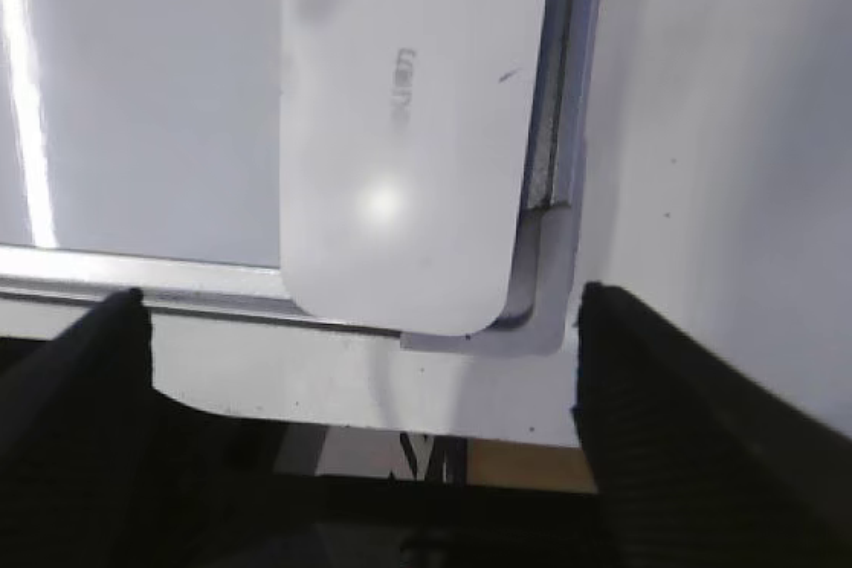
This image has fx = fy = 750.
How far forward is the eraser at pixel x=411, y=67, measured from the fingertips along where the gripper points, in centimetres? 6.9 centimetres
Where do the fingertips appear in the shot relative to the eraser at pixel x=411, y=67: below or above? below
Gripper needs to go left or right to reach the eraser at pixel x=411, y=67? right
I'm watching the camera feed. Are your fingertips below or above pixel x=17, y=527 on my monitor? above
